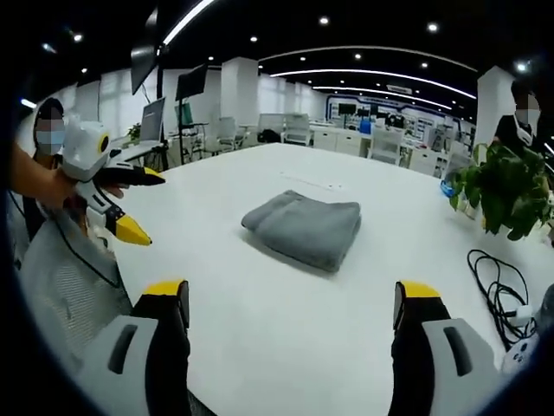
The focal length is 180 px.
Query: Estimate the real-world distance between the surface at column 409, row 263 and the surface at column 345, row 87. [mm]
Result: 6969
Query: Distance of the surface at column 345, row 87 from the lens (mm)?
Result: 5434
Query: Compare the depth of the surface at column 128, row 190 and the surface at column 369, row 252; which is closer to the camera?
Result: surface at column 369, row 252
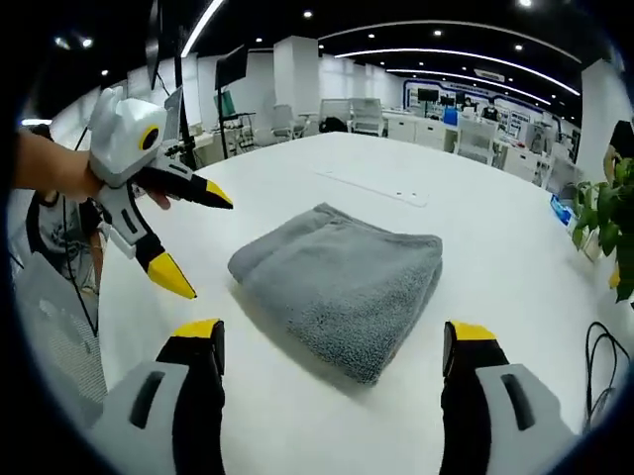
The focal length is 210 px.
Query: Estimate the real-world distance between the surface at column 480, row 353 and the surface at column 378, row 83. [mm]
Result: 7361
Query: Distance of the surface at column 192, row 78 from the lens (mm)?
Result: 2793
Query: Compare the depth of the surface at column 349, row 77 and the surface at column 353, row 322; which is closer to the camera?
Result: surface at column 353, row 322
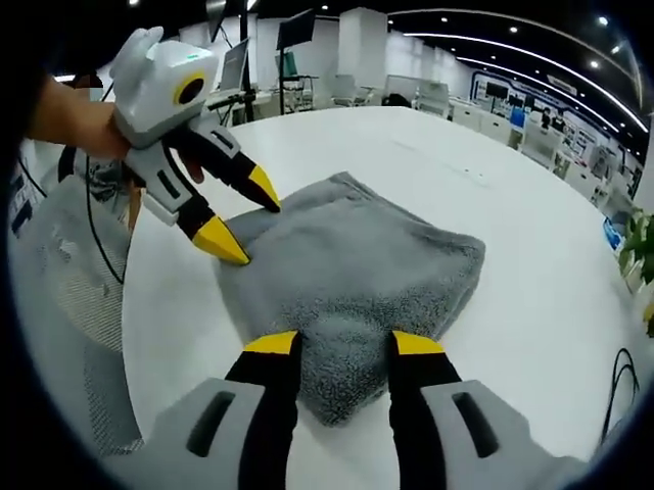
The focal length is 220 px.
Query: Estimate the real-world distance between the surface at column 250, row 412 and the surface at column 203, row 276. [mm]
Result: 171
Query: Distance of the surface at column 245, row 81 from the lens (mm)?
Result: 702
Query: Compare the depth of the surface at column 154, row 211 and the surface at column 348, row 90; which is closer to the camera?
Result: surface at column 154, row 211
